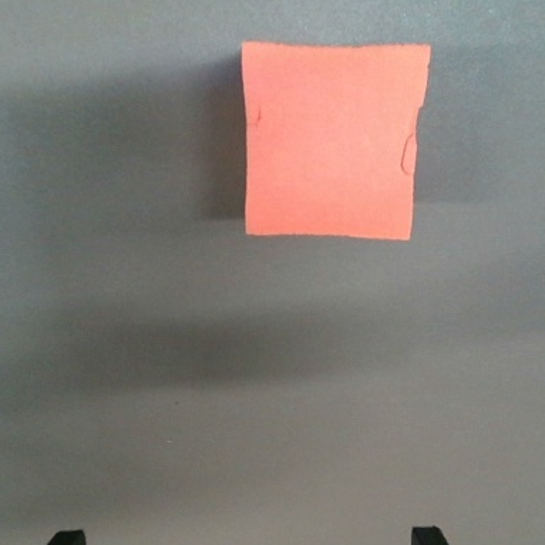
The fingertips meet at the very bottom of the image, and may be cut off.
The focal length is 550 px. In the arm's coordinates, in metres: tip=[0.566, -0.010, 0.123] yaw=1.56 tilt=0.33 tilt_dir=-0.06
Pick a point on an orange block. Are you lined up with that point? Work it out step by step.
Orange block: at (332, 113)
Where the gripper would land: (266, 343)
Offset right in the picture ≈ 0.027 m
Offset up in the picture ≈ 0.112 m
Picture right, in the arm's axes = (cos(yaw), sin(yaw)) = (cos(1.56), sin(1.56)) = (0.011, 1.000)
Picture up, in the arm's axes = (-sin(yaw), cos(yaw)) = (-1.000, 0.011)
Move = offset right × picture right + offset up × picture up = 0.027 × (0.011, 1.000) + 0.112 × (-1.000, 0.011) = (-0.112, 0.028) m
Goal = tip + move = (0.566, -0.010) + (-0.112, 0.028) = (0.454, 0.018) m
Length of the move = √((-0.112)² + 0.028²) = 0.115 m
Lined up (within 0.02 m)? 0.115 ≥ 0.02, so no
